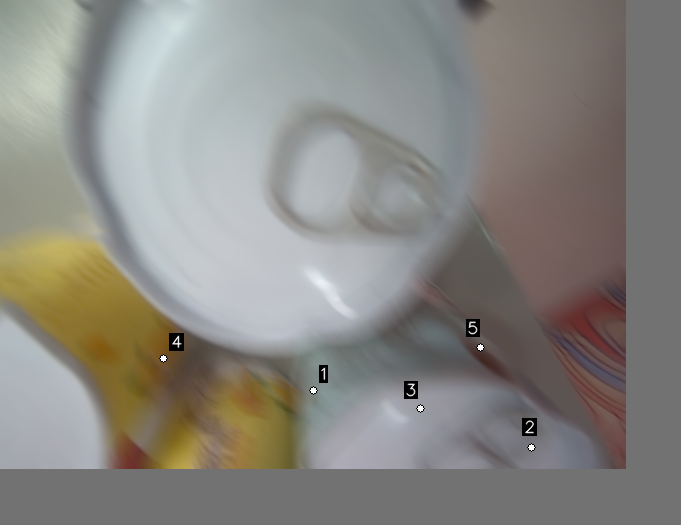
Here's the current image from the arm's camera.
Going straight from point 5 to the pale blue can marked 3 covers one inch.
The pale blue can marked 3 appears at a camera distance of three inches.
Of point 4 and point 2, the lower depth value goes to point 2.
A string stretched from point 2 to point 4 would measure four inches.
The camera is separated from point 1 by three inches.
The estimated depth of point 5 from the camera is three inches.
